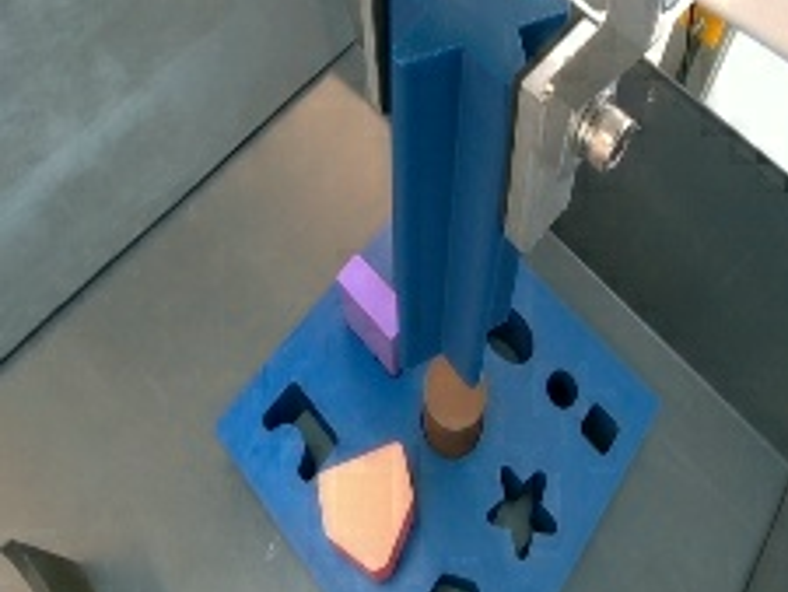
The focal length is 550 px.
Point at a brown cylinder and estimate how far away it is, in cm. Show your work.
Location: (453, 408)
Edge pixels: (425, 408), (481, 408)
Apparent size = 481 - 425 = 56 px
True size: about 3.5 cm
Depth = focal length * true size / apparent size = 550 * 3.5 / 56 = 34.4 cm
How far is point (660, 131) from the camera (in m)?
0.400
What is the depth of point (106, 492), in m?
0.413
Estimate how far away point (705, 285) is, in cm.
42.2
